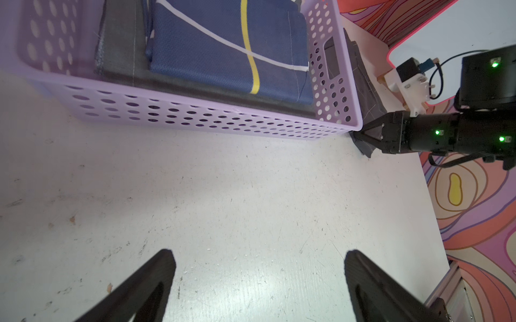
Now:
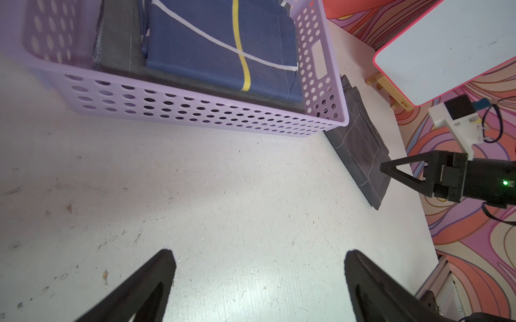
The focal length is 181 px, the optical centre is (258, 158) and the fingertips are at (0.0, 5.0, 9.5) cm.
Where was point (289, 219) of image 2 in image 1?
[297, 227]
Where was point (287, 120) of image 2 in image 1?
[298, 125]
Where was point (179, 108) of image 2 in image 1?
[184, 114]
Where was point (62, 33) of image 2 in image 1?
[62, 36]
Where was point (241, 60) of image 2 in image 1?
[250, 61]
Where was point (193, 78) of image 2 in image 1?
[199, 82]
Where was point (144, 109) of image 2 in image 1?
[149, 116]
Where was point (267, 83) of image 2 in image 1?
[276, 85]
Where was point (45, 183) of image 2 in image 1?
[47, 194]
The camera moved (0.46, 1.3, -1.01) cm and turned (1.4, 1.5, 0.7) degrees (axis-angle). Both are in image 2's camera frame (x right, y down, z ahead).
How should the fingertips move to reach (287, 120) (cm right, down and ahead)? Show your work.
In image 1: (298, 125)
Lens distortion: small
Corrected for the turn = (298, 125) rotated by (-1.4, -1.5, -0.7) degrees = (293, 129)
Disparity in y = 129 - 120 = 9 px, too small to triangulate
Depth ~ 23.5 cm
Right of the camera ~ 3.9 cm
Down from the camera ~ -4.7 cm
From the fingertips = (right, down, depth) - fingertips = (3.9, -4.7, 23.5) - (0.0, 5.0, 9.5) = (3.9, -9.7, 14.0) cm
Would the fingertips close on that exact spot? no
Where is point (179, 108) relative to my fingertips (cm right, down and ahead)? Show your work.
In image 1: (184, 114)
Lens distortion: small
Corrected for the turn = (184, 114) rotated by (-1.4, -1.5, -0.7) degrees = (178, 119)
Disparity in y = 119 - 108 = 11 px
Pixels from centre = 119 - 158 = -39 px
Depth = (focal length * move down - pixels from centre * move ahead) / disparity = (181 * 1.3 - (-39) * (-1.01)) / 11 = (235.3 - 39.39) / 11 = 195.91 / 11 = 17.8 cm
Right of the camera ~ -7.8 cm
Down from the camera ~ -4.6 cm
From the fingertips = (right, down, depth) - fingertips = (-7.8, -4.6, 17.8) - (0.0, 5.0, 9.5) = (-7.8, -9.6, 8.3) cm
Would the fingertips close on that exact spot? no
